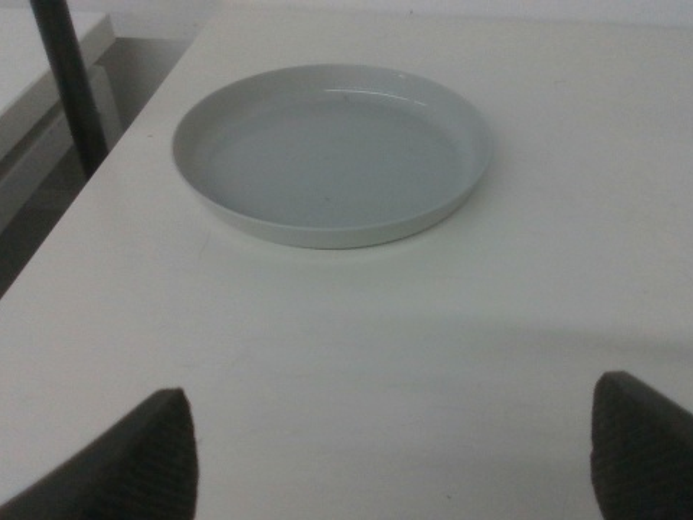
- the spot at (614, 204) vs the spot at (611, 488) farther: The spot at (614, 204)
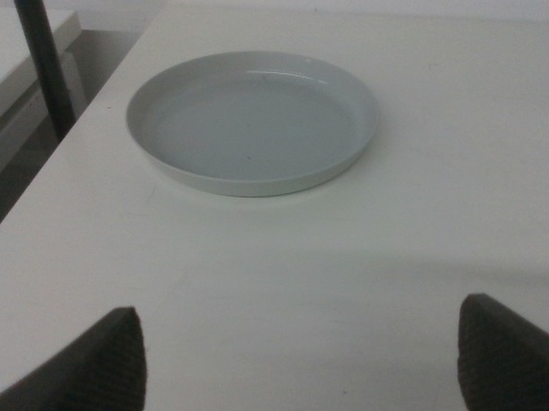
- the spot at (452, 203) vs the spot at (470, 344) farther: The spot at (452, 203)
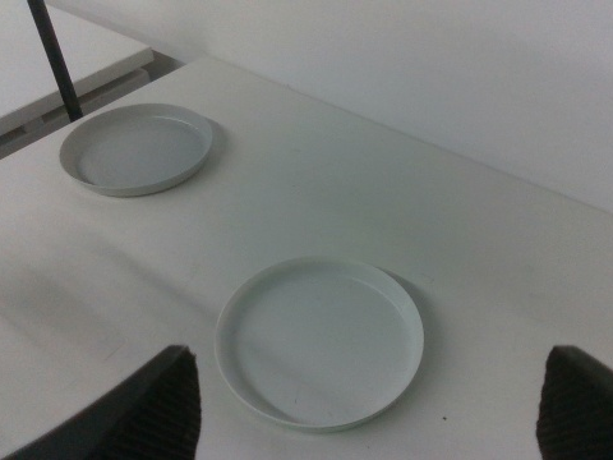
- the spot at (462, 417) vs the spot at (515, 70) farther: The spot at (515, 70)
